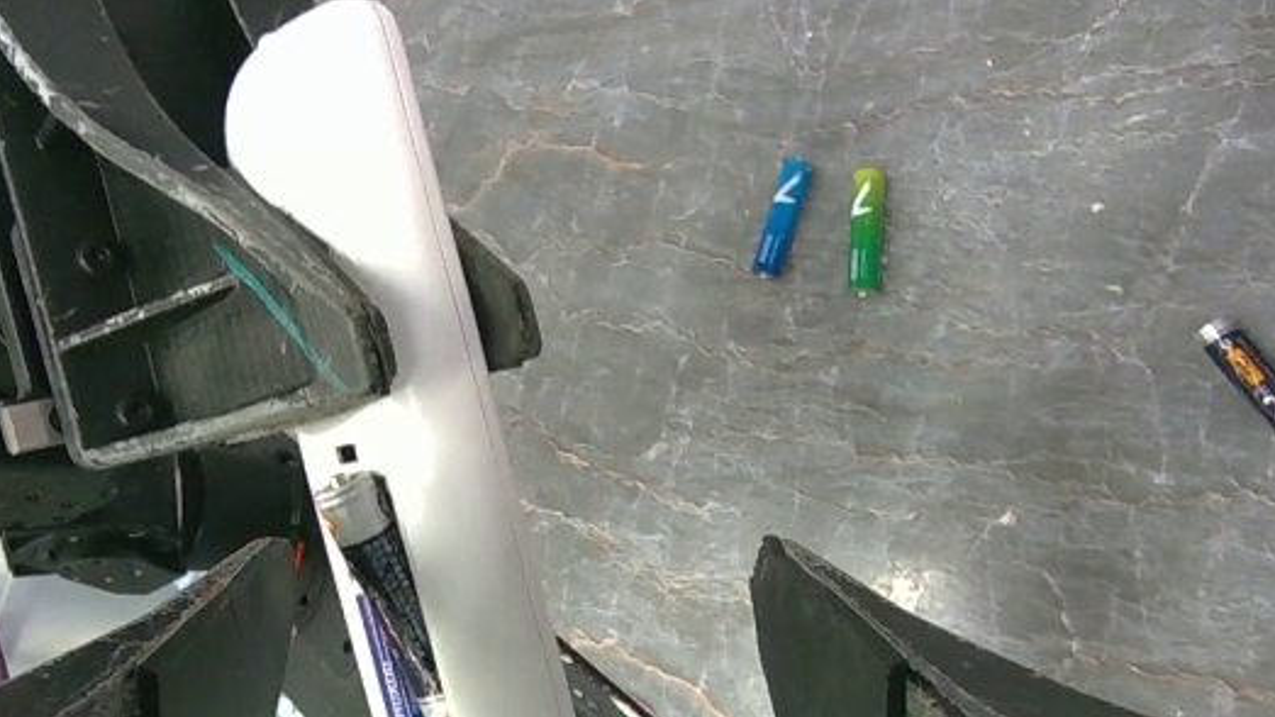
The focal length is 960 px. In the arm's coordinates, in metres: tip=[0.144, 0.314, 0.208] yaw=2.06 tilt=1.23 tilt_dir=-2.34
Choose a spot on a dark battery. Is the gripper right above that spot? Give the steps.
Dark battery: pixel (1239, 359)
Going straight down, the gripper lands at: (520, 562)
Error right in the picture ≈ 0.090 m
Error up in the picture ≈ 0.061 m
Picture right, in the arm's axes = (cos(yaw), sin(yaw)) = (cos(2.06), sin(2.06)) = (-0.470, 0.883)
Picture up, in the arm's axes = (-sin(yaw), cos(yaw)) = (-0.883, -0.470)
Move = error right × picture right + error up × picture up = 0.090 × (-0.470, 0.883) + 0.061 × (-0.883, -0.470) = (-0.096, 0.051) m
Target = tip + move = (0.144, 0.314) + (-0.096, 0.051) = (0.048, 0.365) m
Length of the move = √((-0.096)² + 0.051²) = 0.109 m
Lined up (within 0.02 m)? 0.109 ≥ 0.02, so no
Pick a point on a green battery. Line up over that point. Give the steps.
Green battery: pixel (866, 223)
Going straight down, the gripper lands at: (520, 562)
Error right in the picture ≈ -0.002 m
Error up in the picture ≈ 0.128 m
Picture right, in the arm's axes = (cos(yaw), sin(yaw)) = (cos(2.06), sin(2.06)) = (-0.470, 0.883)
Picture up, in the arm's axes = (-sin(yaw), cos(yaw)) = (-0.883, -0.470)
Move = error right × picture right + error up × picture up = -0.002 × (-0.470, 0.883) + 0.128 × (-0.883, -0.470) = (-0.112, -0.062) m
Target = tip + move = (0.144, 0.314) + (-0.112, -0.062) = (0.032, 0.252) m
Length of the move = √((-0.112)² + (-0.062)²) = 0.128 m
Lined up to begin with (within 0.02 m)? 0.128 ≥ 0.02, so no
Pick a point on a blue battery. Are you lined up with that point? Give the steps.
Blue battery: pixel (774, 249)
Going straight down, the gripper lands at: (520, 562)
Error right in the picture ≈ -0.036 m (measured in the arm's xy plane; from this camera angle, the point appears right of the landing spot)
Error up in the picture ≈ 0.128 m
Picture right, in the arm's axes = (cos(yaw), sin(yaw)) = (cos(2.06), sin(2.06)) = (-0.470, 0.883)
Picture up, in the arm's axes = (-sin(yaw), cos(yaw)) = (-0.883, -0.470)
Move = error right × picture right + error up × picture up = -0.036 × (-0.470, 0.883) + 0.128 × (-0.883, -0.470) = (-0.096, -0.092) m
Target = tip + move = (0.144, 0.314) + (-0.096, -0.092) = (0.048, 0.222) m
Length of the move = √((-0.096)² + (-0.092)²) = 0.133 m
Lined up (within 0.02 m)? 0.133 ≥ 0.02, so no
